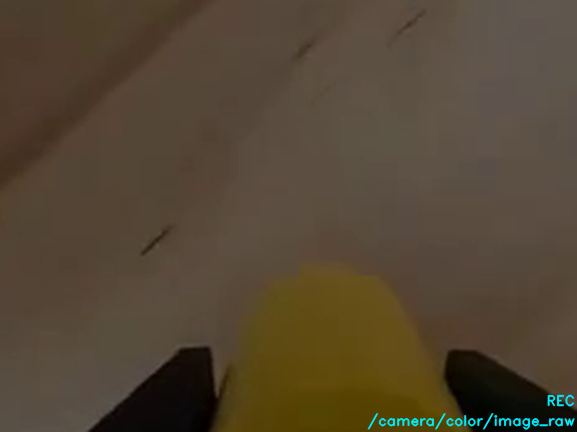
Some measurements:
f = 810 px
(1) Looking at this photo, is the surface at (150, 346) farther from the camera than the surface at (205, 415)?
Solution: yes
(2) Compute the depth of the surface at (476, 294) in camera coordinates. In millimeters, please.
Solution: 152 millimetres
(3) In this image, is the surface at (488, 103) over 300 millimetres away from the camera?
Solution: no
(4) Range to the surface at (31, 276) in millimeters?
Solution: 148 millimetres
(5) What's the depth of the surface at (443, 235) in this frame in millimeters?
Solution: 151 millimetres
